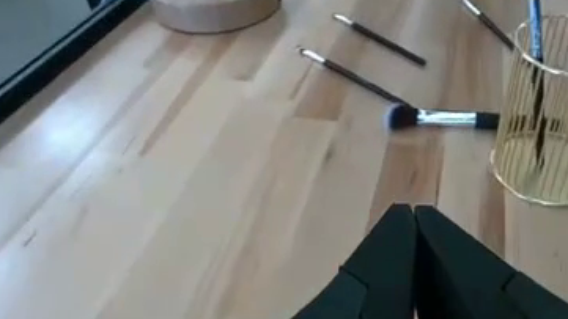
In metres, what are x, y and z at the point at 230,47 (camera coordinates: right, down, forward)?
(-0.051, -0.112, 0.522)

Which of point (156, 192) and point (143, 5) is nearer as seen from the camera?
point (156, 192)

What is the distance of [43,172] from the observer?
0.411m

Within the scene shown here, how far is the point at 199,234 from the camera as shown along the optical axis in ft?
1.122

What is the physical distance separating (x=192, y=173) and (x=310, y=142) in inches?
3.53

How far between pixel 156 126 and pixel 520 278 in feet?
1.292

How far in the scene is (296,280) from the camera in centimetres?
30.4

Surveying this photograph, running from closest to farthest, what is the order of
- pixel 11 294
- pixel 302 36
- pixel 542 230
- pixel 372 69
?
pixel 542 230
pixel 11 294
pixel 372 69
pixel 302 36

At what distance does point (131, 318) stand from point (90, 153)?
16.4 centimetres

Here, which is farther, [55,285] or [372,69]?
[372,69]

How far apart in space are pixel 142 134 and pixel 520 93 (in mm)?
290

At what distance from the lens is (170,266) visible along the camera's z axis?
32.5cm

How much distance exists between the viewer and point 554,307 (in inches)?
2.38

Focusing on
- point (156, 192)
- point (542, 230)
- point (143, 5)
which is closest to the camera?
point (542, 230)

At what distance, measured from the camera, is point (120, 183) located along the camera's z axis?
0.390 metres

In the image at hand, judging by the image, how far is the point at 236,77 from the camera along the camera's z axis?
0.480 m

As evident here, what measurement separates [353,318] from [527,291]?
0.025 metres

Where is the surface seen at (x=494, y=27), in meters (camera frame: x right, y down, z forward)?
(0.216, -0.136, 0.493)

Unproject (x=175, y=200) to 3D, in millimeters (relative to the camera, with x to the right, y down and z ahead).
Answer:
(-72, 28, 369)

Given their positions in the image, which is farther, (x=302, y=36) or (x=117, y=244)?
(x=302, y=36)

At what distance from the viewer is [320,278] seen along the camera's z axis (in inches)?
11.90

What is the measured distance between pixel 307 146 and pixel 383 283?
0.325 meters

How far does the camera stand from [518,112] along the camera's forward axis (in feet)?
0.993
